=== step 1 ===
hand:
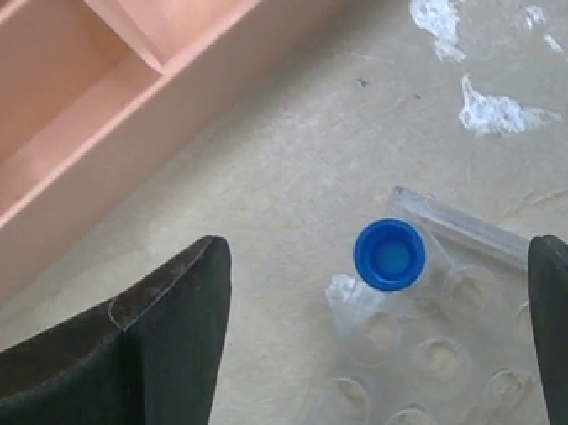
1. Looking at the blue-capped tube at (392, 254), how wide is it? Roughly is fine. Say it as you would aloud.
thirteen millimetres
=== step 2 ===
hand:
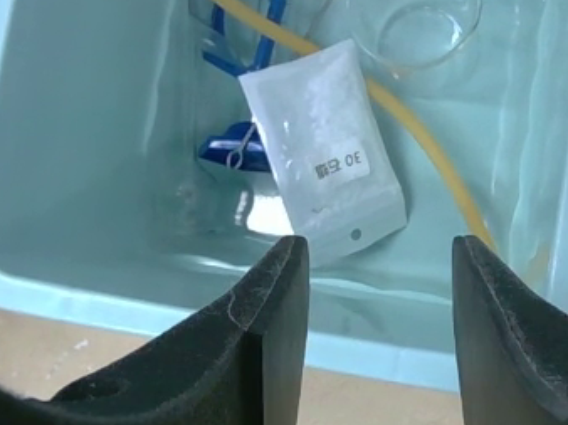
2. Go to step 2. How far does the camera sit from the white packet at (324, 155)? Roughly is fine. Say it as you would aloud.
three hundred thirty-seven millimetres
